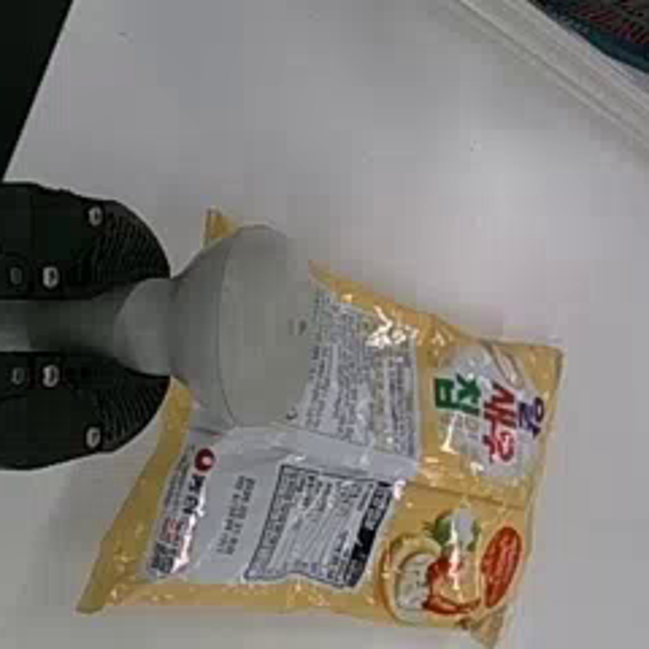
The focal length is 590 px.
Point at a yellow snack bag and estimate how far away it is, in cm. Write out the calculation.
Location: (347, 509)
Endpoints: (298, 609), (356, 285)
Size in pixels = √((356 − 298)² + (609 − 285)²) = 329 px
Real size ≈ 17.0 cm
Distance = focal length × real size / size in pixels = 590 × 17.0 / 329 = 30.5 cm
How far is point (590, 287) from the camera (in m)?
0.458
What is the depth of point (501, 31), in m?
0.422
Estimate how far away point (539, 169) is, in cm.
44.3
